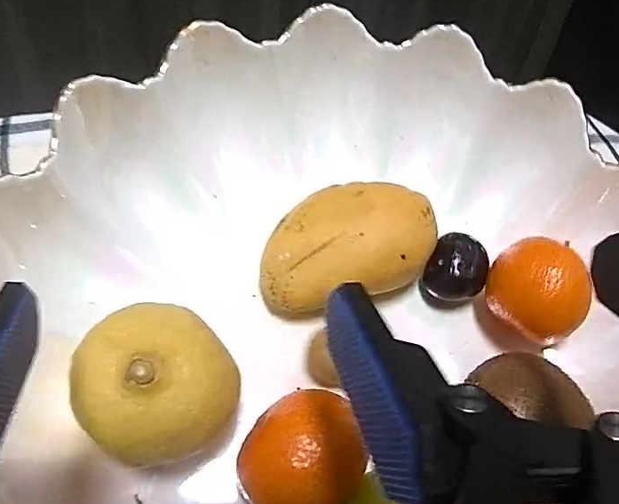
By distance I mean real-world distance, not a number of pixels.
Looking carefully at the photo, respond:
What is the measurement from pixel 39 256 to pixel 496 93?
217 mm

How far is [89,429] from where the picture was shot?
0.15 m

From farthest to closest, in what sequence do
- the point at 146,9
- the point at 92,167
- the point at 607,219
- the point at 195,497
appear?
the point at 146,9, the point at 607,219, the point at 92,167, the point at 195,497

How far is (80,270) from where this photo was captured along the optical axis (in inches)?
7.85

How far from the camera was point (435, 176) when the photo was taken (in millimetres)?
266

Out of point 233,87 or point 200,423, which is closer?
point 200,423

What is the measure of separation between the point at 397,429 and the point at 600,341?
0.18 m

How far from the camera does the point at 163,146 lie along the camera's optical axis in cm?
22.7

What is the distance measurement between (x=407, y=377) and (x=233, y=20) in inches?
25.28

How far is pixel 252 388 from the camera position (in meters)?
0.21

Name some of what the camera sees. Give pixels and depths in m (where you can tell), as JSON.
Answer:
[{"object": "white scalloped bowl", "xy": [277, 100], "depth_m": 0.250}, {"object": "lemon", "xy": [152, 381], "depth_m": 0.142}, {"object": "mango", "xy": [349, 246], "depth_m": 0.211}, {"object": "dark plum", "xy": [455, 266], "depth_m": 0.225}, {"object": "small tan fruit", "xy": [320, 357]}, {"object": "kiwi", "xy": [529, 391], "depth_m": 0.171}]

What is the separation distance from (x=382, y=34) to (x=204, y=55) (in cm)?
55.7

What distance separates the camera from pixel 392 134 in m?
0.27

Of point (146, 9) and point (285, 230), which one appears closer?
point (285, 230)

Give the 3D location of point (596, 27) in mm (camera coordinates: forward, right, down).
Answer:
(661, 430, -288)

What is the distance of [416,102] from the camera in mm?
260

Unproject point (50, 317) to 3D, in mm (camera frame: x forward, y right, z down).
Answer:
(184, -93, 27)

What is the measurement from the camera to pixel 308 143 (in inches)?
10.25
